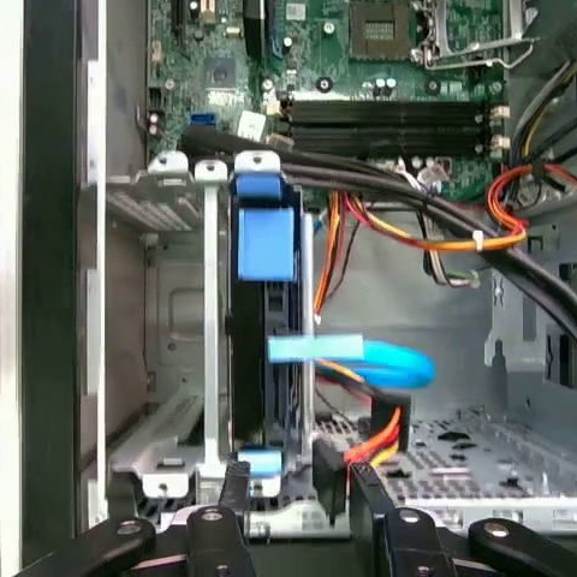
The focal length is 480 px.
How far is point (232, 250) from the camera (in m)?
0.186
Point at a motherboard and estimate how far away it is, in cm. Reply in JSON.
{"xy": [242, 66], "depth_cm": 32.3}
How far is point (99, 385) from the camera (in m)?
0.172
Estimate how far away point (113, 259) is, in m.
0.262
